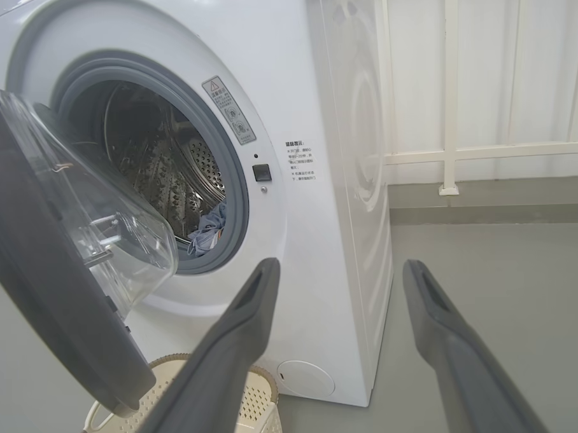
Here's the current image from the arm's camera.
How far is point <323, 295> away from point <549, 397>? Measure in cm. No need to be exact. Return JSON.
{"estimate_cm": 42}
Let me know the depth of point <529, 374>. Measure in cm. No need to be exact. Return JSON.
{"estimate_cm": 49}
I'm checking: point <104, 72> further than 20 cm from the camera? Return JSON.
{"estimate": true}
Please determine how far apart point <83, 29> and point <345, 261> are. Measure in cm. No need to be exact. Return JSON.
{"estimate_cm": 42}
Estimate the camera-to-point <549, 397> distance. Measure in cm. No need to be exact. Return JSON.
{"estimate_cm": 44}
